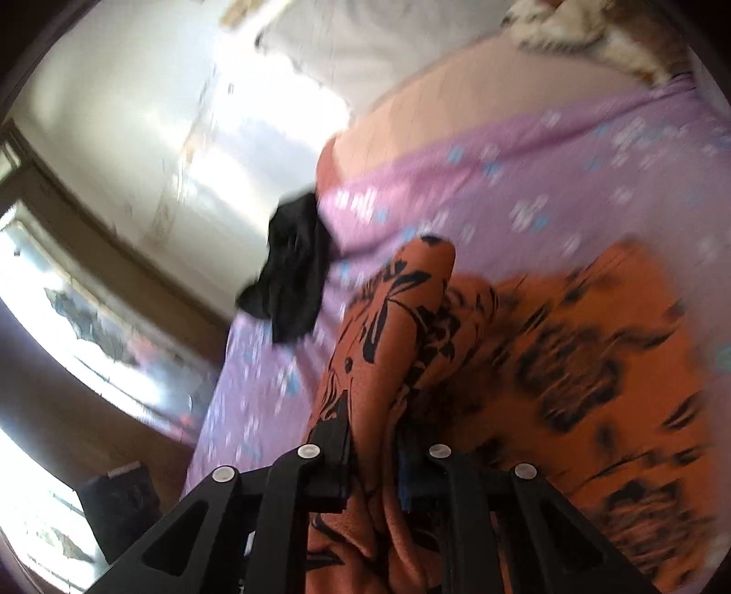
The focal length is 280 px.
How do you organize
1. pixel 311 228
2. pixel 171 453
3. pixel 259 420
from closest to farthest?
pixel 259 420
pixel 311 228
pixel 171 453

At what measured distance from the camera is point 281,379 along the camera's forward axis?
1.496ft

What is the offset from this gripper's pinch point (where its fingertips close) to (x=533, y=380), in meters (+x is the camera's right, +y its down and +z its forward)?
(0.104, 0.002, 0.029)

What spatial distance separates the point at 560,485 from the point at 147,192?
134.7 cm

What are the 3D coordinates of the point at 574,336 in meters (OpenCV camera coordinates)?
(0.136, 0.010, 0.152)

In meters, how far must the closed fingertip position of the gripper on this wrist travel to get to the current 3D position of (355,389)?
0.026

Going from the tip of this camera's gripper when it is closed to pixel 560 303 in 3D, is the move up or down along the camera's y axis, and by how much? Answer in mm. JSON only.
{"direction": "up", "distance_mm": 49}

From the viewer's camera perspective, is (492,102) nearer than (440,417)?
No

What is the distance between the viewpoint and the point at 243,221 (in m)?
0.884

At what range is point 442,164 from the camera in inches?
14.70

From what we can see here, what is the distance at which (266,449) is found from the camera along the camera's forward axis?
0.365m

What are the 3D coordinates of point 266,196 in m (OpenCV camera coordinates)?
(-0.338, -0.402, 0.802)

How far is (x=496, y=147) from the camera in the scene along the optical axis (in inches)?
12.78

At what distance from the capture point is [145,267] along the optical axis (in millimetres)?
914

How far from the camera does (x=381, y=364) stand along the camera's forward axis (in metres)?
0.107

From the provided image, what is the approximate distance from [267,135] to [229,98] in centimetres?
17.8

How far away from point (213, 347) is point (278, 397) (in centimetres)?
85.1

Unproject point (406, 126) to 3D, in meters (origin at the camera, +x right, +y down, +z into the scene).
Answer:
(0.059, -0.321, 0.381)

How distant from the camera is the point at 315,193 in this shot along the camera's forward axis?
554 millimetres

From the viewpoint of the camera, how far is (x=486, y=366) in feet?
0.624

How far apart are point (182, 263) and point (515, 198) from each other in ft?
4.264

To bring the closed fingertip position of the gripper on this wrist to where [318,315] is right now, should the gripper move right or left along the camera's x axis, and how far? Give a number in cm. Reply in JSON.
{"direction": "left", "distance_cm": 9.2}

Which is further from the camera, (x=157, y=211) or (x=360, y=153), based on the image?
(x=157, y=211)

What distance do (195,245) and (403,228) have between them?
96.9 centimetres

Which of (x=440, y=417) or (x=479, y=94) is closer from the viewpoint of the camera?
(x=440, y=417)

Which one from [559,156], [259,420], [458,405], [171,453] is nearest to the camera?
[458,405]

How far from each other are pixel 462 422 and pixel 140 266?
131.8cm
